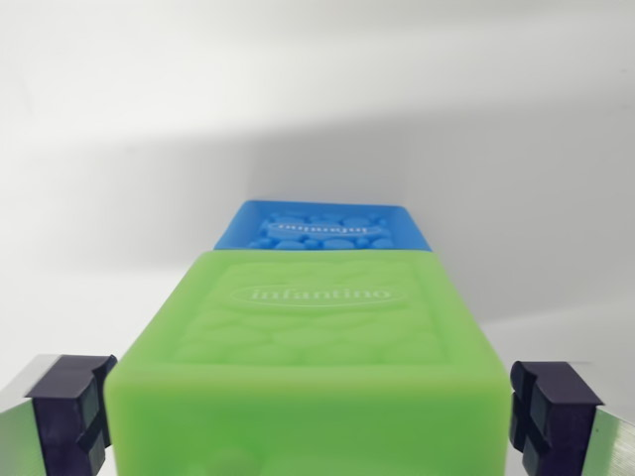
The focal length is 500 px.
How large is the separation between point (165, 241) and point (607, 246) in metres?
0.150

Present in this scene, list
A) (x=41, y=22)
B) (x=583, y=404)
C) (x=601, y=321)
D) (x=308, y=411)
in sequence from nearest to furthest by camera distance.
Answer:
1. (x=308, y=411)
2. (x=583, y=404)
3. (x=41, y=22)
4. (x=601, y=321)

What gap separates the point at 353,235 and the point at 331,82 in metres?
0.051

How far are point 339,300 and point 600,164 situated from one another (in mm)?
114

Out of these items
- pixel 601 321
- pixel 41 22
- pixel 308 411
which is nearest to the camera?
pixel 308 411

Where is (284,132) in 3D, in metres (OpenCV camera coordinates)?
(-0.013, -0.034, 0.161)

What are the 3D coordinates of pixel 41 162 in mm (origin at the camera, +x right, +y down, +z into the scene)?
(-92, -25, 164)

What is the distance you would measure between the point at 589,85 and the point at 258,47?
102 mm

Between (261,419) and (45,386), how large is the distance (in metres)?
0.050

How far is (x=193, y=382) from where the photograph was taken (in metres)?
0.074

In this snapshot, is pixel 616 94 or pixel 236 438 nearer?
pixel 236 438

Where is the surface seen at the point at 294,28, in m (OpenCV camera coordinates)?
(-0.009, -0.064, 0.152)

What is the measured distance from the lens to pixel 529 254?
172mm

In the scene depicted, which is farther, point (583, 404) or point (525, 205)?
point (525, 205)

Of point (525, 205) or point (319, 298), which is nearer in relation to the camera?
point (319, 298)

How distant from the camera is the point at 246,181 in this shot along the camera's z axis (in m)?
0.166

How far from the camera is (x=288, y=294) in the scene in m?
0.099

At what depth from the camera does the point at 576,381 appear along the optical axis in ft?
0.338

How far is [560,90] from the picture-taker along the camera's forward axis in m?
0.157

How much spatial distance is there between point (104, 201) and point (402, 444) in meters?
0.133

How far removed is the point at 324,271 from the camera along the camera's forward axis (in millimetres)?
110

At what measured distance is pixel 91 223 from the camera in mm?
170

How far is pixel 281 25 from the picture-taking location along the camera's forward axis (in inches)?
5.97
